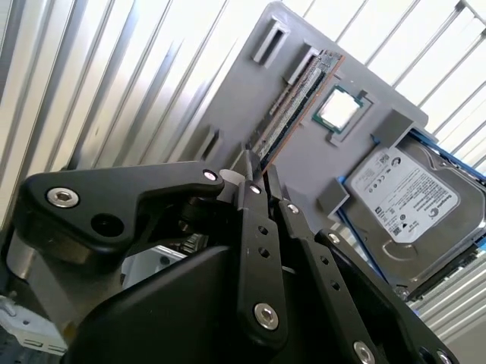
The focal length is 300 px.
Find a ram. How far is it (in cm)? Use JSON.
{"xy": [298, 106], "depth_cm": 13.6}
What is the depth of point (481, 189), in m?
0.211
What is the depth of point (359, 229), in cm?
29.2
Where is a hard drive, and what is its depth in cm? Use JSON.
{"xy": [410, 193], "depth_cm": 25.6}
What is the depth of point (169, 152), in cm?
31.6
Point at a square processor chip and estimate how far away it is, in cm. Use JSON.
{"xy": [338, 108], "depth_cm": 28.8}
